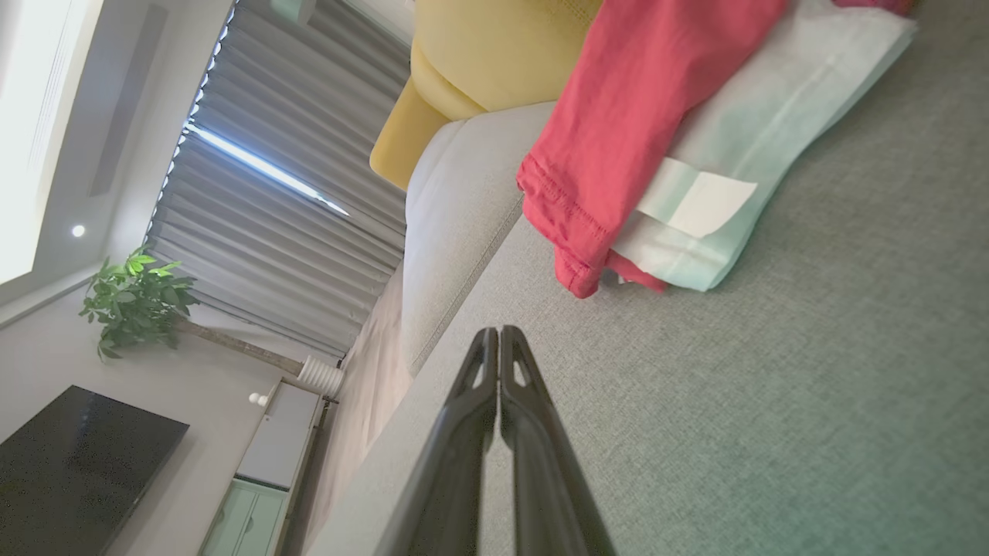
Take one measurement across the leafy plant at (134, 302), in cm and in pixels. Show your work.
Actual size ≈ 82.8 cm
Edge pixels: (82, 315), (187, 290)
Size in pixels = √((187 − 82)² + (315 − 290)²) = 108 px
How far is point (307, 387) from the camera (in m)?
3.043
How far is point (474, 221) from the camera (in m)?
0.635
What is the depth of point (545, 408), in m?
0.076
